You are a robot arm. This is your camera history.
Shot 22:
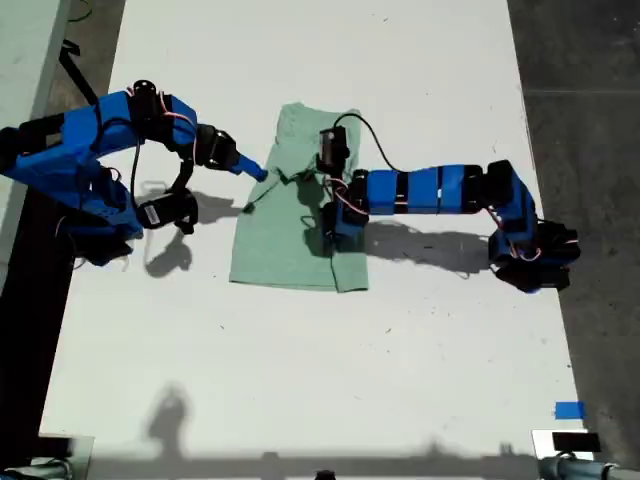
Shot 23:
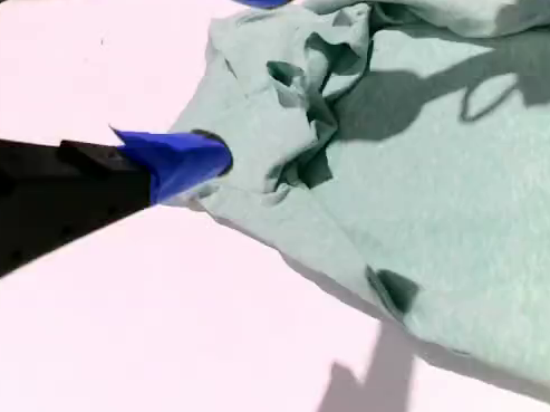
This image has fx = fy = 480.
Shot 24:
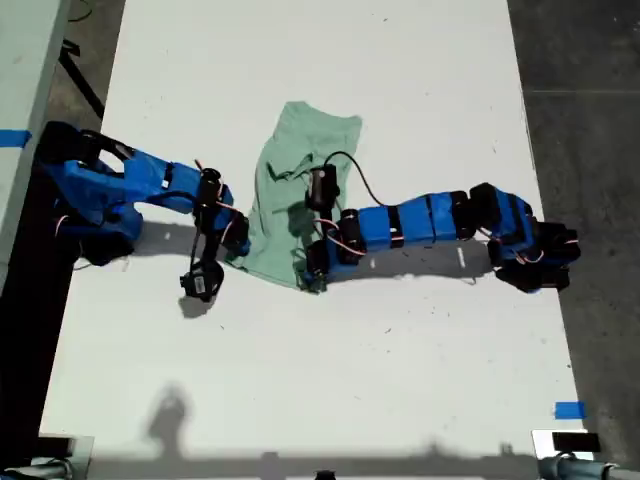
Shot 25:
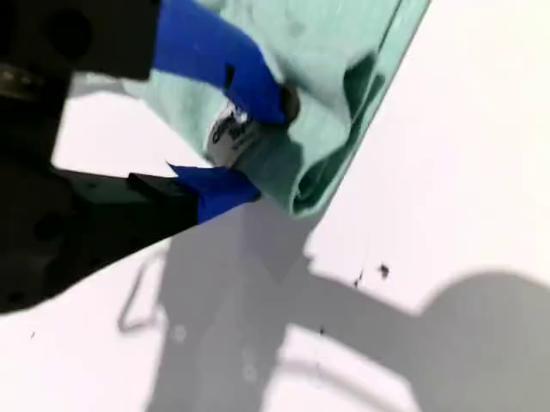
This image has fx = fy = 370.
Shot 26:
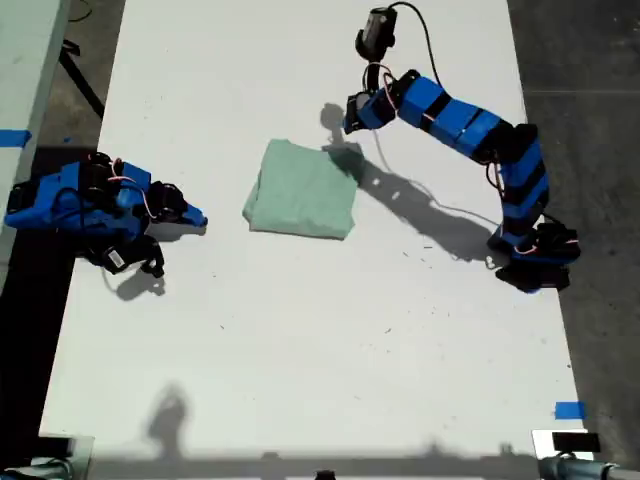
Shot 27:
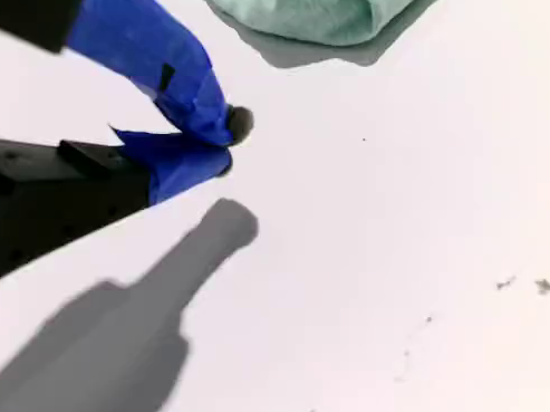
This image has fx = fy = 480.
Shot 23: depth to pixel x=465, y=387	145 mm
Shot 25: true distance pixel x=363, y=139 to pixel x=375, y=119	6 mm
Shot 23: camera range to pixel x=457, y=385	147 mm
